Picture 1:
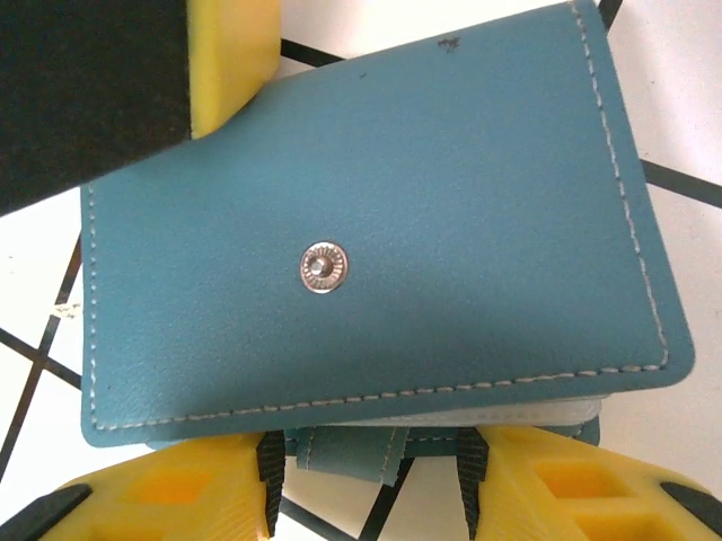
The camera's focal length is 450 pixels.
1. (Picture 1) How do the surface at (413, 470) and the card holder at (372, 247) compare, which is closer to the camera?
The card holder at (372, 247).
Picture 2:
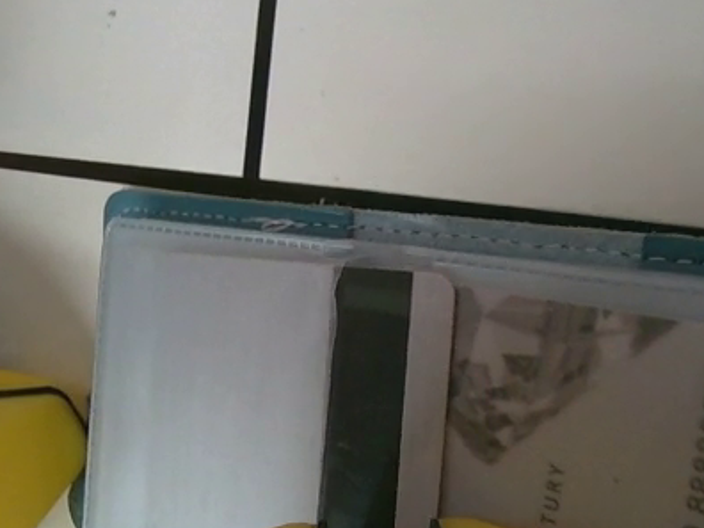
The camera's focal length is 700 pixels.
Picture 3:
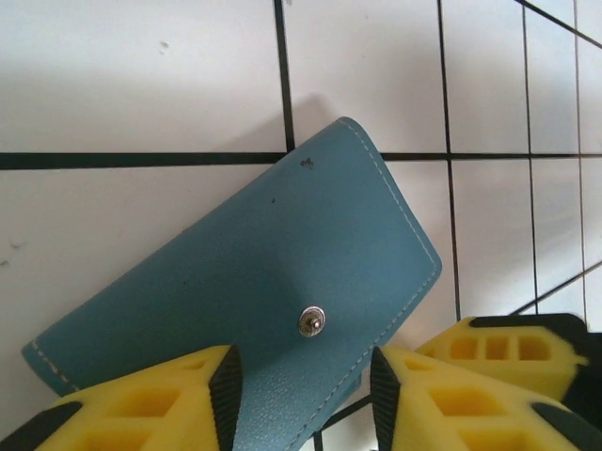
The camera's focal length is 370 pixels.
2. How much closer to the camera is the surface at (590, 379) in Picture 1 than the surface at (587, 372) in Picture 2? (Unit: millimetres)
21 mm.
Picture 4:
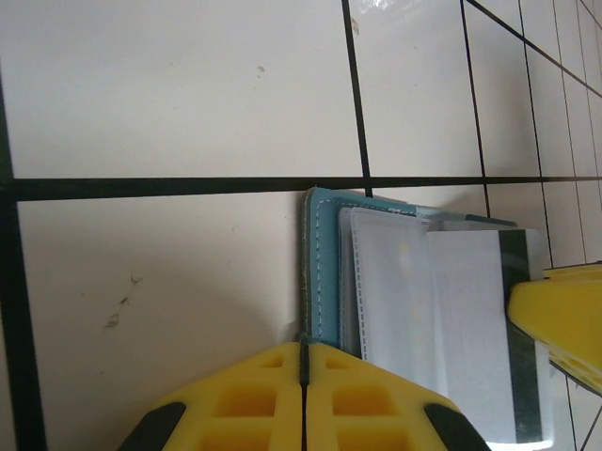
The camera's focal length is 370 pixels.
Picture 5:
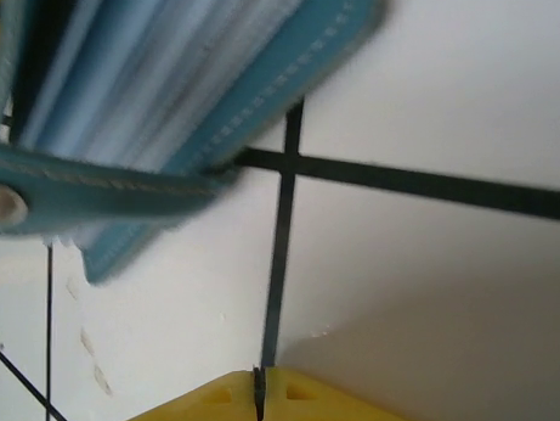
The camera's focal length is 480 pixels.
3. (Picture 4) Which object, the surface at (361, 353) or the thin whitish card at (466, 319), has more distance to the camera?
The thin whitish card at (466, 319).
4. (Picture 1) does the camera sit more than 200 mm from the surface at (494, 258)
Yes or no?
No.
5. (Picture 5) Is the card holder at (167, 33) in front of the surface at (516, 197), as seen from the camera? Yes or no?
No.
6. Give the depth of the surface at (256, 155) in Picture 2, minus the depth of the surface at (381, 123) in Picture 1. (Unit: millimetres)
49 mm.
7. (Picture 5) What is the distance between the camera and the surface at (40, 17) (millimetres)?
113 mm.
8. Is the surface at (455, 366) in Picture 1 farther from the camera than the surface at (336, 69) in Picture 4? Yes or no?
No.
